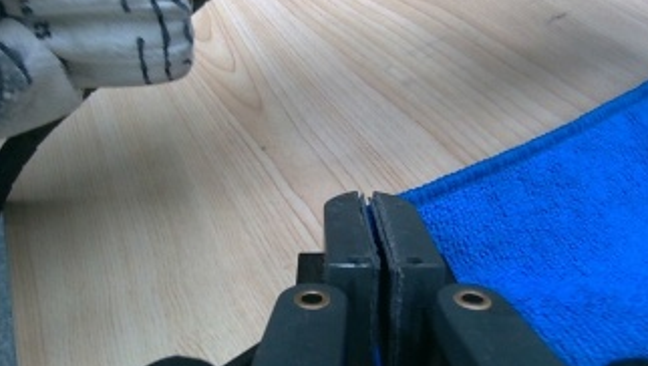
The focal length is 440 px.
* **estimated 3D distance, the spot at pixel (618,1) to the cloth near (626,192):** 14.5 cm
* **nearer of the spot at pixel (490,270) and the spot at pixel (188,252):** the spot at pixel (490,270)
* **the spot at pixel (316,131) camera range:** 21.2 cm
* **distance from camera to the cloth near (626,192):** 16.9 cm
